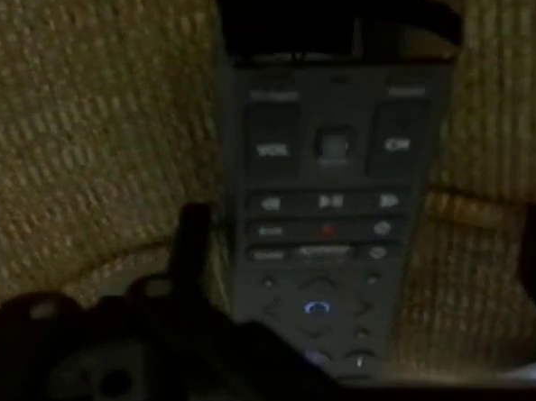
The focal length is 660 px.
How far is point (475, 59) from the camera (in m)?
0.143
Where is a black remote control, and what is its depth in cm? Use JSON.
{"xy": [339, 43], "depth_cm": 12.4}
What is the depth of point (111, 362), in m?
0.113
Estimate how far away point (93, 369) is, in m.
0.112
